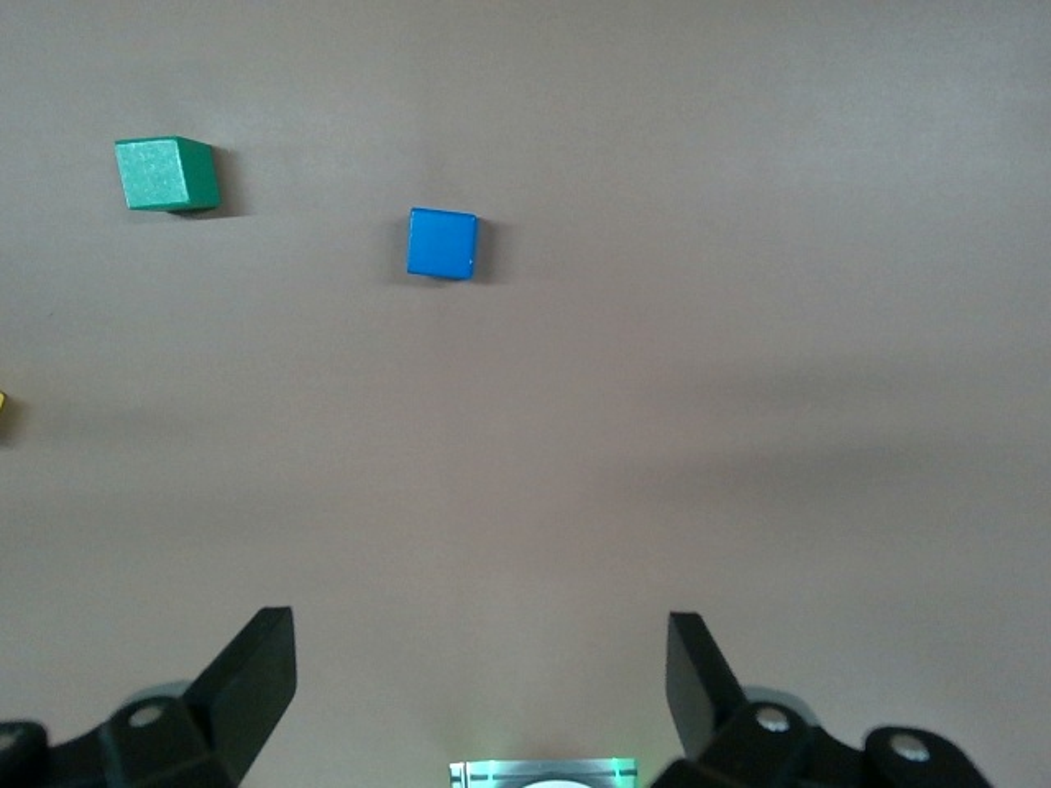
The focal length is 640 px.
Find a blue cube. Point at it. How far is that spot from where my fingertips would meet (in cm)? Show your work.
Where the fingertips would meet: pixel (487, 627), depth: about 16.4 cm
Blue cube: pixel (442, 243), depth: about 48.4 cm
Forward = object depth - fingertip depth = 48.4 - 16.4 = 32.0 cm
Right of the fingertips: about -5.6 cm
Down from the fingertips: about -17.6 cm
Straight-line distance = sqrt(forward^2 + right^2 + down^2) = sqrt(32.0^2 + (-5.6)^2 + (-17.6)^2) = 36.9 cm
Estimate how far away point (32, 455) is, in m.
0.572
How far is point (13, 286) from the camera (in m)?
0.536
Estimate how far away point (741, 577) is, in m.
0.605
